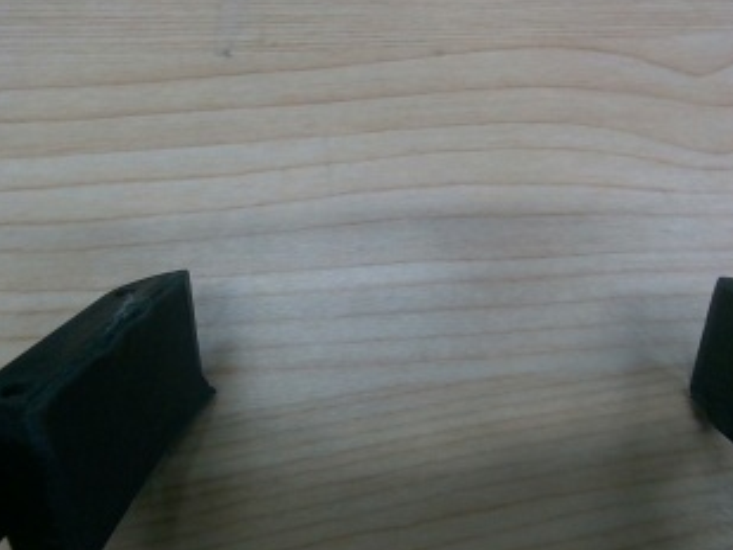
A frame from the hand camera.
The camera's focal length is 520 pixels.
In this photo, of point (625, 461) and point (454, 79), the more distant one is point (454, 79).
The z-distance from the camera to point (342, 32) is 135 mm.
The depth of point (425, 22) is 135 mm.
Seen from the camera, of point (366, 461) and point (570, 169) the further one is point (570, 169).
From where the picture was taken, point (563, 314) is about 100 mm away.
